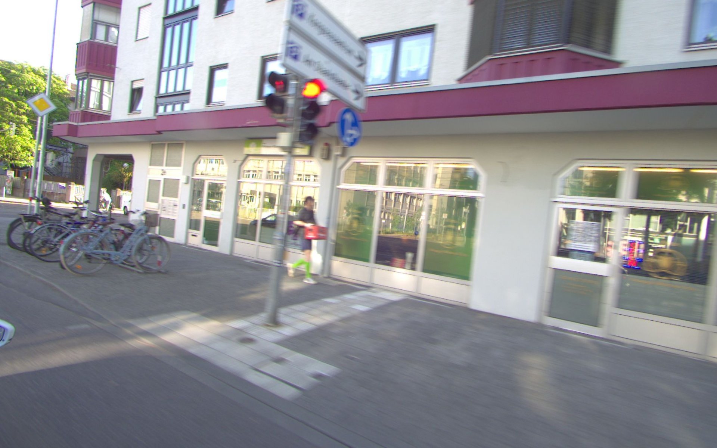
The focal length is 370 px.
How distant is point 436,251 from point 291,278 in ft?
10.7

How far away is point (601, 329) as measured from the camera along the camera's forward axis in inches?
246

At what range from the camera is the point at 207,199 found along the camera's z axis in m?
11.8

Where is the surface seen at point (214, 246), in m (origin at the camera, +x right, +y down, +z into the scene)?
(-4.56, 0.39, 11.58)

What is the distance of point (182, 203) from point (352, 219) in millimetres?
6847

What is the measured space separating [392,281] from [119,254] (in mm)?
5356

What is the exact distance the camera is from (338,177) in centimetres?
911

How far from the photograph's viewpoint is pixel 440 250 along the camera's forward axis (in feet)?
25.4

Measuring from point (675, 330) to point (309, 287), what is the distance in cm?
626

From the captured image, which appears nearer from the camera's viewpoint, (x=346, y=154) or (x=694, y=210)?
(x=694, y=210)

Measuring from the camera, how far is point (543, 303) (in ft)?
22.0

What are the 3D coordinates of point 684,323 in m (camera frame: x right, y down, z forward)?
(5.02, 1.34, 5.71)

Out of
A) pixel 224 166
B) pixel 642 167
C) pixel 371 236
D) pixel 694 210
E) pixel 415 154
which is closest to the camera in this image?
pixel 694 210

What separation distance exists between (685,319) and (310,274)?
6.71 metres

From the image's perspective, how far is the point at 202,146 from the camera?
1198cm

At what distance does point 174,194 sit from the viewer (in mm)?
12669

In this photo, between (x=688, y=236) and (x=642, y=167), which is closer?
(x=642, y=167)

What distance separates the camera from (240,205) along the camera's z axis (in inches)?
441

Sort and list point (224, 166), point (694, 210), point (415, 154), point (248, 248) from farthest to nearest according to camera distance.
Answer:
point (224, 166) → point (248, 248) → point (415, 154) → point (694, 210)

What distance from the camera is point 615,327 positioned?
20.2 ft

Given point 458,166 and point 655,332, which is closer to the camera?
point 655,332

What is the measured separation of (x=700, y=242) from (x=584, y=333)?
178 inches

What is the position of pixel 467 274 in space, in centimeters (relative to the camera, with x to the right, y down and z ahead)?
(217, 80, 745)
